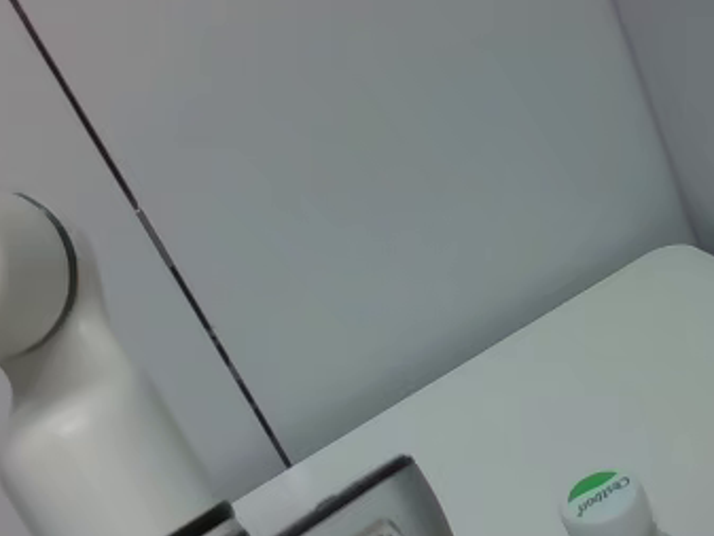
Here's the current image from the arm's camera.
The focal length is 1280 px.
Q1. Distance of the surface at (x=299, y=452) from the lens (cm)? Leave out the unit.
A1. 95.2

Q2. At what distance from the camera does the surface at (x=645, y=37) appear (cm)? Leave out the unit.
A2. 88.7

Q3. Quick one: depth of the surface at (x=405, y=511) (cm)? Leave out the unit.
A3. 41.4

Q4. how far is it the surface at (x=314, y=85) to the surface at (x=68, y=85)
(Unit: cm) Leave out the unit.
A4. 15.6

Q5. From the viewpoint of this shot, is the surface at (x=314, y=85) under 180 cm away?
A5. yes

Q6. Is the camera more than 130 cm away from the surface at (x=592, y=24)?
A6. no

